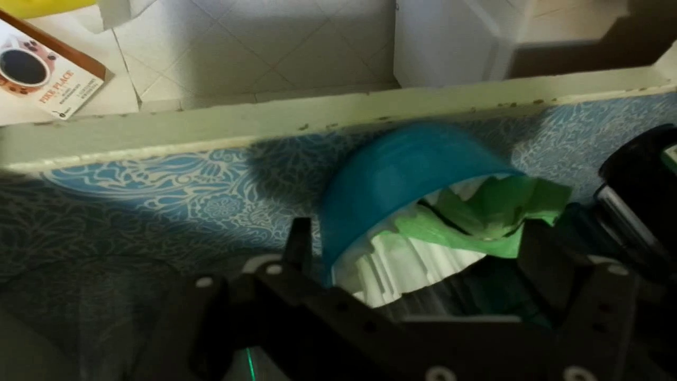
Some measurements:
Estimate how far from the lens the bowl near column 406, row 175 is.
16.8 cm
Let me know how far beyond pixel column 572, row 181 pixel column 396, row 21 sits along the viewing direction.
21.5 cm
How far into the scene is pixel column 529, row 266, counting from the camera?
15.3 cm
